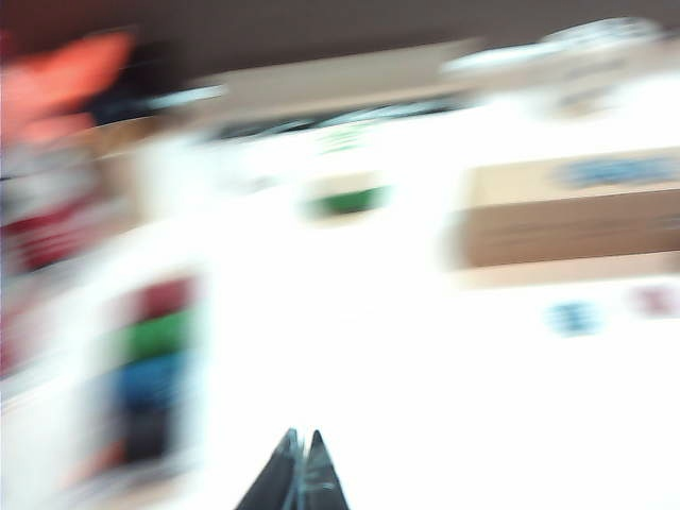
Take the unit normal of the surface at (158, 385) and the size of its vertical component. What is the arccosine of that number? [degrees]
26 deg
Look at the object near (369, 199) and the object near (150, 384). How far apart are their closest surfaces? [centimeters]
22 centimetres
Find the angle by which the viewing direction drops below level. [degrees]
42 deg
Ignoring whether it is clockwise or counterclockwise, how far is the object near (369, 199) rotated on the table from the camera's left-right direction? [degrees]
5 deg
